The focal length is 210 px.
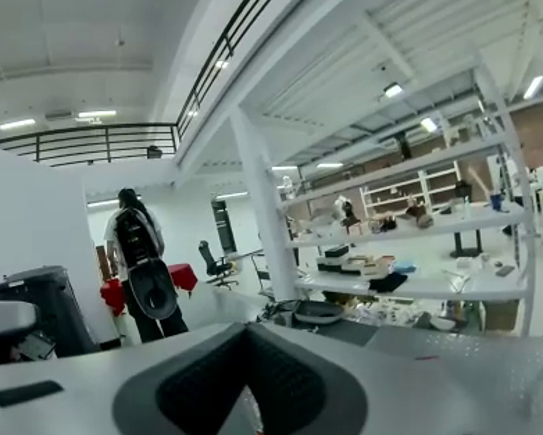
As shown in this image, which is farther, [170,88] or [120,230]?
[170,88]

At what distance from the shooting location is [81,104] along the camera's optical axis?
4.584 meters

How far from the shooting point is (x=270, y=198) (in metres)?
2.186

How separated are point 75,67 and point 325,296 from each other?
23.804ft

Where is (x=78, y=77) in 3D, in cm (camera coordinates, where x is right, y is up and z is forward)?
(-499.0, 384.4, 358.8)

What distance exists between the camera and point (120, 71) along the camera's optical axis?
4179 millimetres

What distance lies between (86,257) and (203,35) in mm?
4606

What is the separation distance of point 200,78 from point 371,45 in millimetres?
2619

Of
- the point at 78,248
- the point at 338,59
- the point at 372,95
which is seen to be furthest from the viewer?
the point at 372,95

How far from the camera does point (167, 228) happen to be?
488.6 cm

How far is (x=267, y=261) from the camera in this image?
89.94 inches

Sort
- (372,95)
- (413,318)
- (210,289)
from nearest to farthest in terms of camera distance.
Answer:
(413,318) → (372,95) → (210,289)

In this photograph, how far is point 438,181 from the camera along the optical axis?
4.917 m

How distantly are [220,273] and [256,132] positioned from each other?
3.248 metres

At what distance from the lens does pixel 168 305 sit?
1430 millimetres

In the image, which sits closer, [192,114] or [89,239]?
[89,239]

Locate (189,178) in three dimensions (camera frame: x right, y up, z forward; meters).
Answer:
(-1.817, 0.885, 4.413)

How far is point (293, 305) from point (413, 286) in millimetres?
1101

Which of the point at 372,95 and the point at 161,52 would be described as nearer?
the point at 372,95

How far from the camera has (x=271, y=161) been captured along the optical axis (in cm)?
208.1

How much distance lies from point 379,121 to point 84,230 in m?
3.164

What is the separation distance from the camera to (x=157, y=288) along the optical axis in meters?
1.429

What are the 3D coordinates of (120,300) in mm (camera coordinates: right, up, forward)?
(-1374, -770, 1546)
